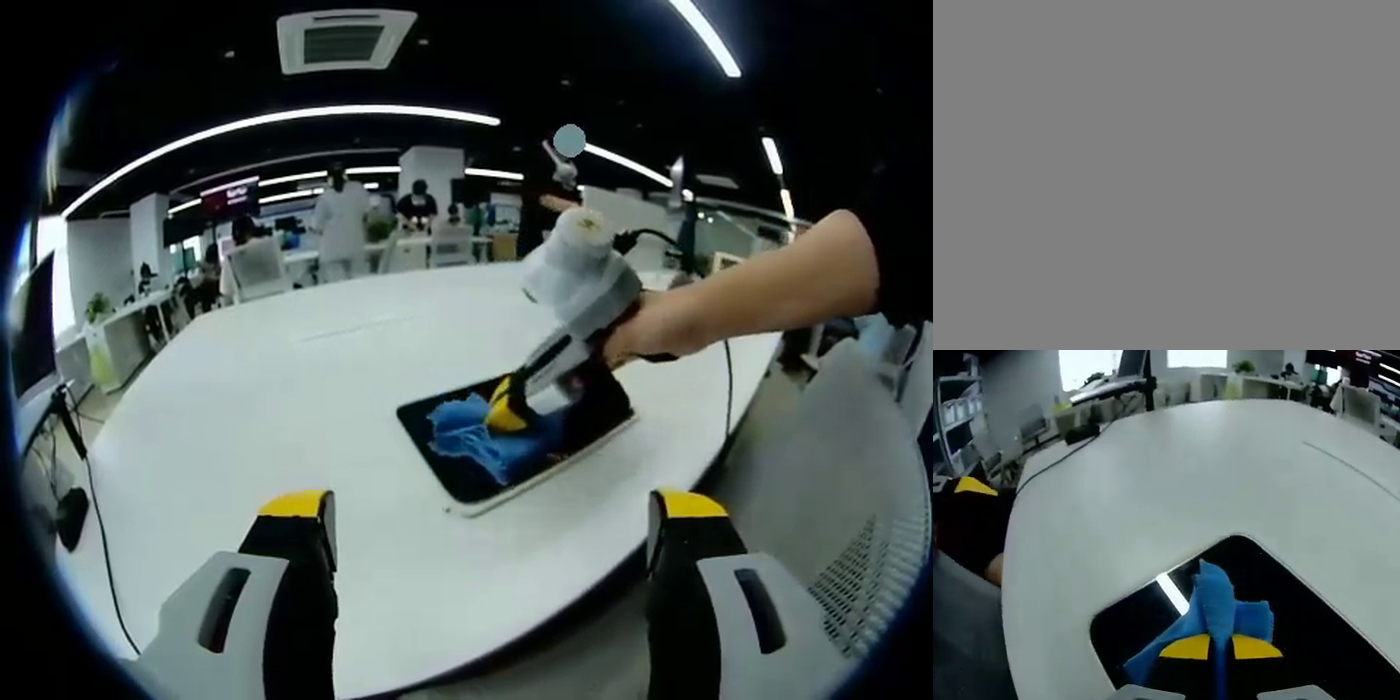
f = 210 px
- camera-to-point at [1173, 520] distance: 21.9 cm
- d(the point at [1153, 659], the point at [1140, 554]): 10.1 cm
- nearest to cam (the point at [1140, 554]|the point at [1153, 659]): The point at [1153, 659]
- the point at [1049, 522] depth: 25.3 cm
- distance camera to the point at [1312, 506]: 20.8 cm
- distance camera to the point at [1355, 456]: 31.8 cm
- camera-to-point at [1297, 507] distance: 21.0 cm
